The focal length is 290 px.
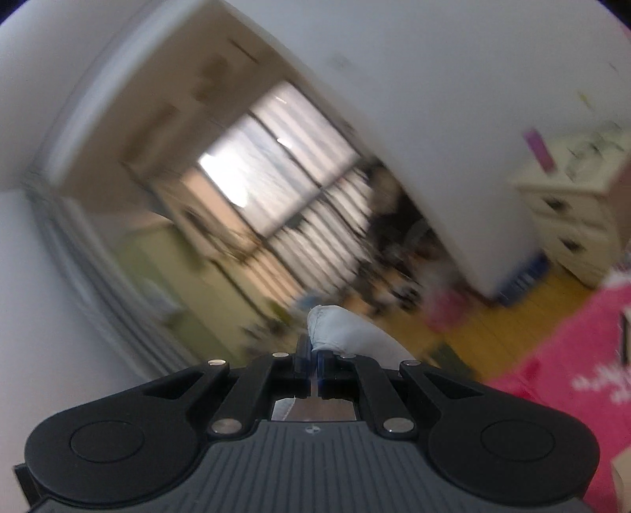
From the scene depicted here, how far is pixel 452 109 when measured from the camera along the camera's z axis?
101.9 centimetres

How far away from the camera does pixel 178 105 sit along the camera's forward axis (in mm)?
2070

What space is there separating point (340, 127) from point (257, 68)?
101.4 centimetres

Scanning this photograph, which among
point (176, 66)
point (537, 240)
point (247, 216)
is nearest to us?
point (537, 240)

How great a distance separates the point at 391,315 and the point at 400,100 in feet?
4.816

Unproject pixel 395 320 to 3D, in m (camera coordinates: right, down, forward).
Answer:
(0.550, 0.334, 1.997)

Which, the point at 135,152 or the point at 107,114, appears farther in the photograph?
the point at 135,152

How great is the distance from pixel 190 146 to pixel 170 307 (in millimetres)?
1696

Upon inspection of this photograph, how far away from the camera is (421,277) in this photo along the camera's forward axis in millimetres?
1604

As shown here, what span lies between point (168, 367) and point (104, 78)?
168.0 centimetres

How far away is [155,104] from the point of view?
1760 mm

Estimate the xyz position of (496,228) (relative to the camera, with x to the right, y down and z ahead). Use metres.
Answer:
(0.815, -0.199, 1.155)

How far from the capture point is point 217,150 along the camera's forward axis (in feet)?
9.106

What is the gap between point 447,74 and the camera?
0.962 meters

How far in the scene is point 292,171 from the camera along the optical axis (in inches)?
110.44

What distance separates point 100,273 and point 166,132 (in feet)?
5.195

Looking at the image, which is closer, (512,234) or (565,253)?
(565,253)

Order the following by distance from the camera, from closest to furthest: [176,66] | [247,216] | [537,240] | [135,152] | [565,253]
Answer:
1. [565,253]
2. [537,240]
3. [176,66]
4. [135,152]
5. [247,216]

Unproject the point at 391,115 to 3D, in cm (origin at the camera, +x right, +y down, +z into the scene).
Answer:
(31.4, -65.2, 108.1)

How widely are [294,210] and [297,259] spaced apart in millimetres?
491

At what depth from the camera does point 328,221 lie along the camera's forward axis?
112.50 inches

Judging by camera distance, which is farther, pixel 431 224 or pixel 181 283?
pixel 181 283

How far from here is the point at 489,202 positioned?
1.123 metres
